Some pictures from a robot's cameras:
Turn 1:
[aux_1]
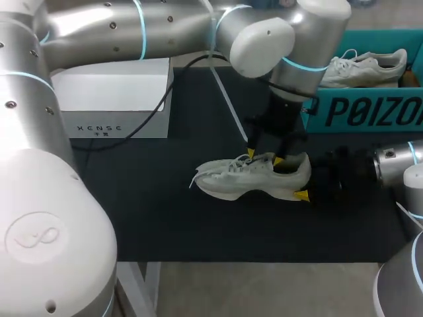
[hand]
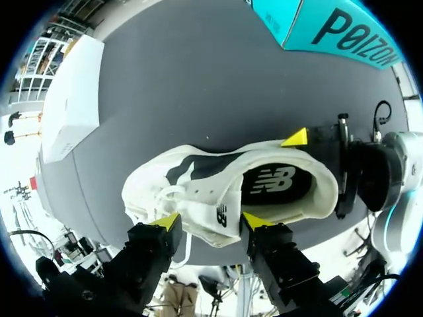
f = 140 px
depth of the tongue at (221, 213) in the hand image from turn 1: It's roughly 4.2 in from the lens.
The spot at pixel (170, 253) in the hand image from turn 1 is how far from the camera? Around 3.1 in.
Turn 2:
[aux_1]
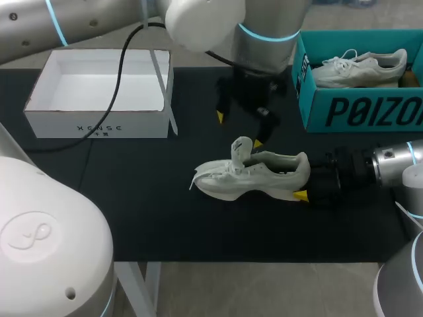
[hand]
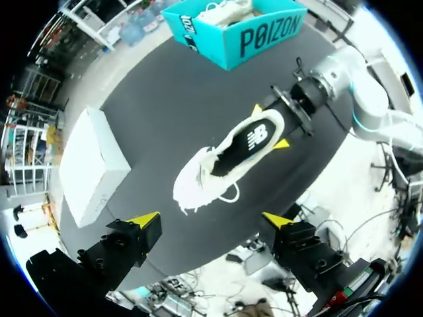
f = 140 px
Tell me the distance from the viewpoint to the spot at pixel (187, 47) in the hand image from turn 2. Around 14.1 in.
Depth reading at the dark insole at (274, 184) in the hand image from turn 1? About 6.2 in.
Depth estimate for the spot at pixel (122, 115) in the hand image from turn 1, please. That's 8.8 in.
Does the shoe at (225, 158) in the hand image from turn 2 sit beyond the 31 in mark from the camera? Nope
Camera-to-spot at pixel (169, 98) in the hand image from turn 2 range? Roughly 14.3 in.
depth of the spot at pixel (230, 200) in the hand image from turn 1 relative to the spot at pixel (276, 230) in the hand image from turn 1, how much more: About 1.1 in further away.
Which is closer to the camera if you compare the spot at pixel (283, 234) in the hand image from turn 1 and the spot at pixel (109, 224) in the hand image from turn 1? I'd say the spot at pixel (283, 234) in the hand image from turn 1.
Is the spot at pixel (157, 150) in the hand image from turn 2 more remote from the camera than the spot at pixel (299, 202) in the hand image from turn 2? Nope
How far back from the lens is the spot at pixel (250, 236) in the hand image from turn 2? 13.1 in from the camera.
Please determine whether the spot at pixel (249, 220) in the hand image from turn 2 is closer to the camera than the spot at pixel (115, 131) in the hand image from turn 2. Yep
